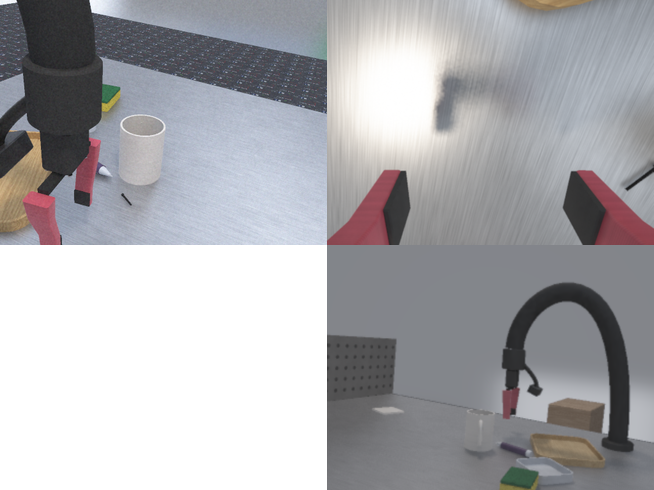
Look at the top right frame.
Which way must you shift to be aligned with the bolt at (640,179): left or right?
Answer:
right
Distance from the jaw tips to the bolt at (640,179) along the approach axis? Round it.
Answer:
5cm
